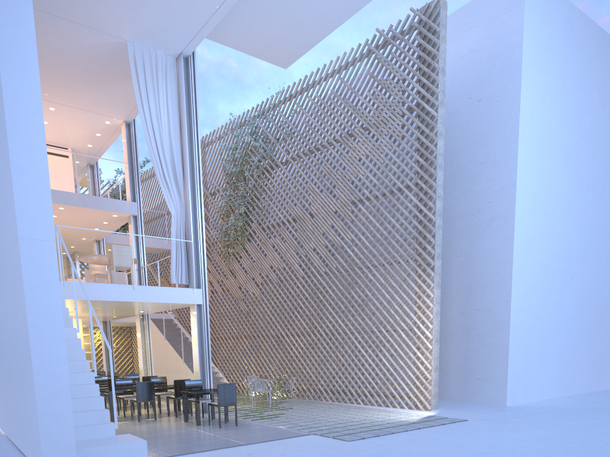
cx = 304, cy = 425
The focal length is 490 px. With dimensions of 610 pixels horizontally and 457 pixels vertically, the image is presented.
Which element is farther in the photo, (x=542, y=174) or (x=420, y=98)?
(x=542, y=174)

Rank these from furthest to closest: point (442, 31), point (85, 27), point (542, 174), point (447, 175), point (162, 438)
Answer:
point (447, 175)
point (542, 174)
point (442, 31)
point (85, 27)
point (162, 438)

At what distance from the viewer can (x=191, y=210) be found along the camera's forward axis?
17.5ft

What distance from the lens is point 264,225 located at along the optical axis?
7.11 m

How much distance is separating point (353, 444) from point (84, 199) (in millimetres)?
5095

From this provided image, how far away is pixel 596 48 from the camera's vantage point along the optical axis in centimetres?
612

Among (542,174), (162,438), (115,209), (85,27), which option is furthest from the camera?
(115,209)

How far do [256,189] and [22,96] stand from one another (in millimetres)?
4907

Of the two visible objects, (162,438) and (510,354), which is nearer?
(162,438)

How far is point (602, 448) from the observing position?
3453 millimetres

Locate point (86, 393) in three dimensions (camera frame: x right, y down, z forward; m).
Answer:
(-1.68, -0.25, 3.78)

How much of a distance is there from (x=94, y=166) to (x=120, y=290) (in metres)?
4.50

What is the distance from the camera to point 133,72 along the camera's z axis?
4856 mm

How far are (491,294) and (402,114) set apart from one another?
2.22 metres

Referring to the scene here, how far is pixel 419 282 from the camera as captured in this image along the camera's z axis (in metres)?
5.37

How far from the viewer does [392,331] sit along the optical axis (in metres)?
5.71

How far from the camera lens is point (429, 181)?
5130 millimetres

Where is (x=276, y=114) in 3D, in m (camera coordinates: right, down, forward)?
(-0.39, -4.27, 6.72)

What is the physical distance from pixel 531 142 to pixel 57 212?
19.4 feet

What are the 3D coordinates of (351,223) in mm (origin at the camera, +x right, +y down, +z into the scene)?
(569, -2458, 5961)

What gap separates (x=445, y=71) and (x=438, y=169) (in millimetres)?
976

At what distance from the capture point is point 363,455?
3.39m

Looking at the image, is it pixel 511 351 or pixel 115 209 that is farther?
pixel 115 209
